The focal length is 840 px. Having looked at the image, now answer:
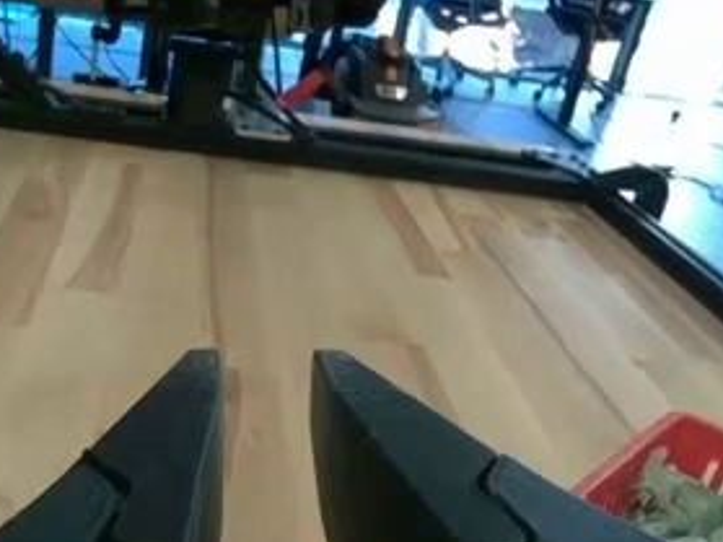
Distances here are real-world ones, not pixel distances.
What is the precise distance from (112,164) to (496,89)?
13.595ft

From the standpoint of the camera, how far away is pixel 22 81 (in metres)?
0.69

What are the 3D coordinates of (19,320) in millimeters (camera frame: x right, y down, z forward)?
(-179, 26, 420)

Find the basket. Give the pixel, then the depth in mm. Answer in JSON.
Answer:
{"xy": [654, 470], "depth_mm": 344}

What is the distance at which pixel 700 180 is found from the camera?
4213 mm

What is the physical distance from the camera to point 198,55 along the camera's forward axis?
27.45 inches

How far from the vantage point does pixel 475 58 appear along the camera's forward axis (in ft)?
14.16

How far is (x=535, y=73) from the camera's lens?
14.433 feet

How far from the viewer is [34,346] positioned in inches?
15.78

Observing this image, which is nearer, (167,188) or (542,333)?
(542,333)

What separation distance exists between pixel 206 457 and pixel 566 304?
54.1 cm

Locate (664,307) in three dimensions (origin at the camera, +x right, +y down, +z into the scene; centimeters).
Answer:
(20.4, 2.4, 63.0)

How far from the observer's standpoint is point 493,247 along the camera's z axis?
0.67m

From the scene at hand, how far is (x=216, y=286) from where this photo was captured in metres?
0.51

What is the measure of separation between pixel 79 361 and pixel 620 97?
450.1 cm

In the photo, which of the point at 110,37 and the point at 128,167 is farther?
the point at 128,167

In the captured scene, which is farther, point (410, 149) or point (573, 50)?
point (573, 50)

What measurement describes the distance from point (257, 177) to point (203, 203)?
0.09 metres
